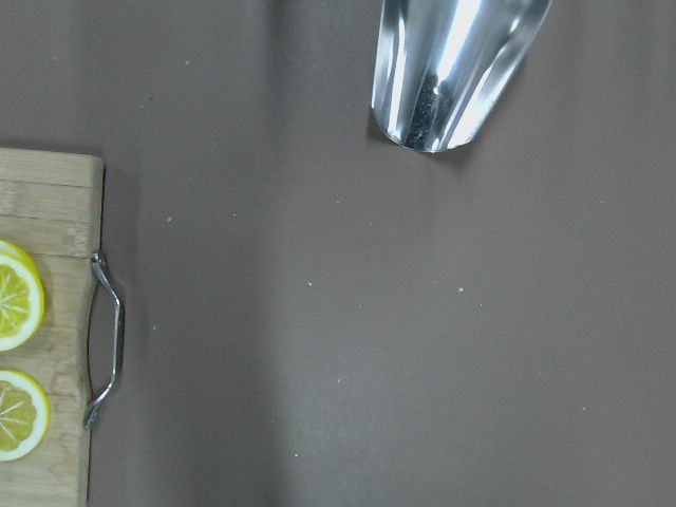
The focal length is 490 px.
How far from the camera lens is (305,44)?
12.77 inches

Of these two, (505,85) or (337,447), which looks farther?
(337,447)

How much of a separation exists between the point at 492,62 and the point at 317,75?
0.112 m

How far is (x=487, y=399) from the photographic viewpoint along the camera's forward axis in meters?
0.342

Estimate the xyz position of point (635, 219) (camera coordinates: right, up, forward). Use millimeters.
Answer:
(204, 23, 337)

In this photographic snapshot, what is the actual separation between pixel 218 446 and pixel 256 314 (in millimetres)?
96

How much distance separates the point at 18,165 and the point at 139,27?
0.386 ft

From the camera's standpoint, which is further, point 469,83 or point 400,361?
point 400,361

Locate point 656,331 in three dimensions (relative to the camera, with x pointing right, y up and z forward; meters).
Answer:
(0.222, -0.056, 0.342)

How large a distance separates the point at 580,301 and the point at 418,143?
15.8 centimetres

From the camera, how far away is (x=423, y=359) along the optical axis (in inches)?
13.34

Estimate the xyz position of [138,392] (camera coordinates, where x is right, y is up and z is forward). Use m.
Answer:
(-0.137, -0.096, 0.335)

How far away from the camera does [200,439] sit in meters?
0.338

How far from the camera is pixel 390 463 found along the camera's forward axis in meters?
0.342

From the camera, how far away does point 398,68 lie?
0.304 meters

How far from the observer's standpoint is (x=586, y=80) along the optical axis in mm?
330

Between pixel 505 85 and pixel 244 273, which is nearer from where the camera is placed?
pixel 505 85

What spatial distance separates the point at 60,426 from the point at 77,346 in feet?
0.174

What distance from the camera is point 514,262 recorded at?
33.6cm

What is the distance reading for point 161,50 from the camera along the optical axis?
0.322m

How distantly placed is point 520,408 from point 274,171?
0.237 m
